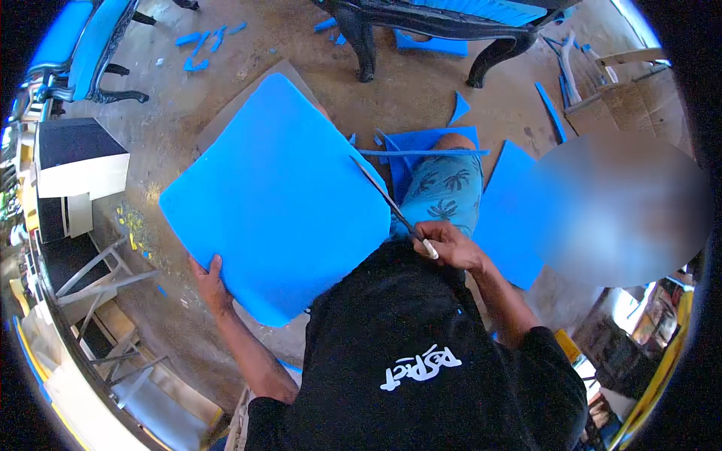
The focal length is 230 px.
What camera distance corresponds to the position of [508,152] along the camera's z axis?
604 millimetres

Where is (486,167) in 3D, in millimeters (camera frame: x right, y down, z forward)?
(430, -172, 625)

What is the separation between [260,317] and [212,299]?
10.9cm

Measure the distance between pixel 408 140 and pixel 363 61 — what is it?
0.972 ft

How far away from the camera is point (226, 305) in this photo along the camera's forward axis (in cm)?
39.4

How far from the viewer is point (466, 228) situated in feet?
1.474

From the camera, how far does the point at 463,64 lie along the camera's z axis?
0.550 m

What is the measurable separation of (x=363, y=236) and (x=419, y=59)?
0.604 metres

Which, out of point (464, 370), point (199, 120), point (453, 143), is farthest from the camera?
point (199, 120)

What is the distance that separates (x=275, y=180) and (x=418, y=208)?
0.278 metres

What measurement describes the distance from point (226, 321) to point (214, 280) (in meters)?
0.087

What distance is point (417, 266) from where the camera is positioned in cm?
37.8

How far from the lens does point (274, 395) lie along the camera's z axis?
323 millimetres

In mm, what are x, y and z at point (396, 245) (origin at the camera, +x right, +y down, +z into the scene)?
(81, 41, 399)

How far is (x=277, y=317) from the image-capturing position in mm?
422

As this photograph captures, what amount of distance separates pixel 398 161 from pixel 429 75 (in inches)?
11.98

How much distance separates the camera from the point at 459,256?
1.057 ft

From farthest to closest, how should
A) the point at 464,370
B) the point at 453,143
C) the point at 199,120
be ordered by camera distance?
the point at 199,120, the point at 453,143, the point at 464,370

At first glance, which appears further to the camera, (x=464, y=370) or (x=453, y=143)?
(x=453, y=143)

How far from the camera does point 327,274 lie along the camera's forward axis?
392 millimetres

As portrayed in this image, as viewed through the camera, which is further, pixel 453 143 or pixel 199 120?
pixel 199 120

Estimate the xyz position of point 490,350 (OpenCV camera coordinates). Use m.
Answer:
(0.261, 0.242, 0.324)

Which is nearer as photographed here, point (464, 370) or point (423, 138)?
point (464, 370)
